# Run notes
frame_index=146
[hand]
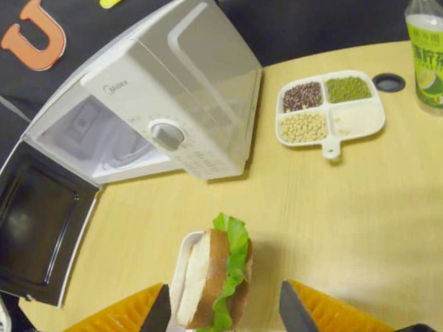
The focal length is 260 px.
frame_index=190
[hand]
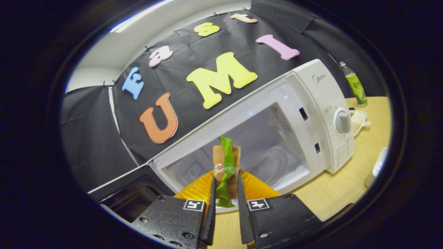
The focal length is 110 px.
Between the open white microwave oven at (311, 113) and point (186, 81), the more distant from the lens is point (186, 81).
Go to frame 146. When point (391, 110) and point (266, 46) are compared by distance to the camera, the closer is point (391, 110).
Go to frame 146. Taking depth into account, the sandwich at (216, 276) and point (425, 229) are 0.208 m apart.
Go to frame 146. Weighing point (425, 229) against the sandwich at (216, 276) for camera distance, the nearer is the sandwich at (216, 276).
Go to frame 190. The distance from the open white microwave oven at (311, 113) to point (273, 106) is 0.070 m.
